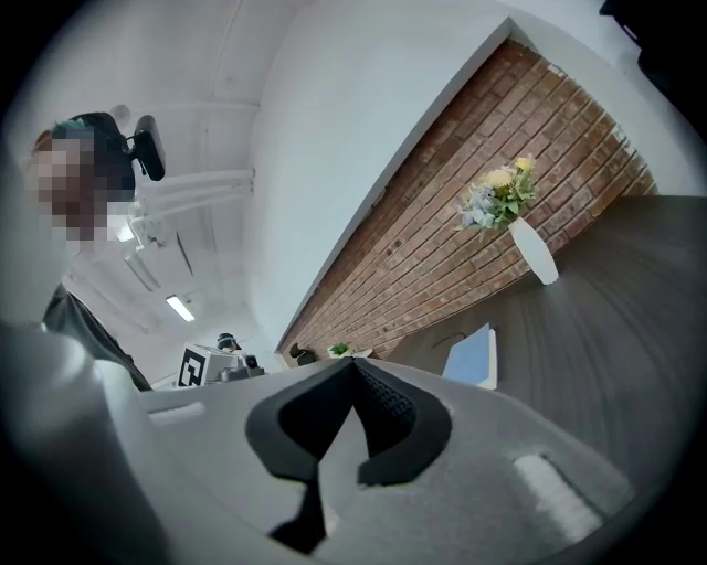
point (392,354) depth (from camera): 32.2 inches
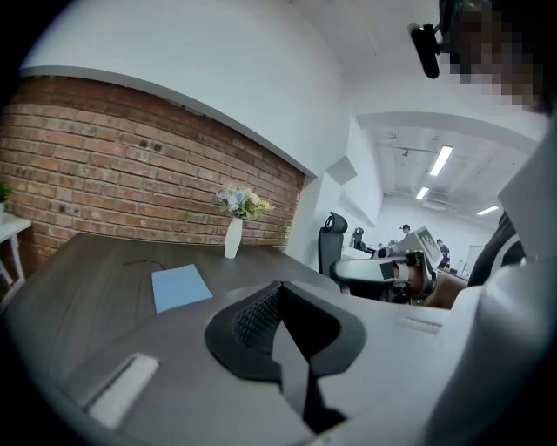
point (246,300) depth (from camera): 3.1 inches
